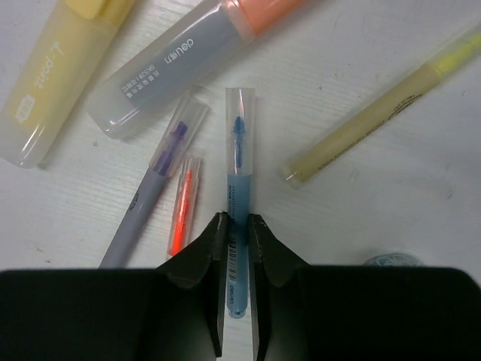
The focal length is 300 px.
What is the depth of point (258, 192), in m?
0.15
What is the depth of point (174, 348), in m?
0.05
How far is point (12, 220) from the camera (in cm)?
15.2
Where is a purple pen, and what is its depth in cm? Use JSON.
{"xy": [159, 188], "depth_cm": 14.4}
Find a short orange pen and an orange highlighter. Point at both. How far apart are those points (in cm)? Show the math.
Short orange pen: at (181, 216), depth ≈ 14.9 cm
Orange highlighter: at (188, 64), depth ≈ 12.1 cm
Gap across the image ≈ 6.6 cm
Depth gap = 14.9 − 12.1 = 2.8 cm
Straight-line distance = √(gap across the image² + depth gap²) = √(6.6² + 2.8²) = 7.2 cm
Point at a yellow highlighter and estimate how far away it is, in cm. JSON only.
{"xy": [49, 95], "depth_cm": 12.5}
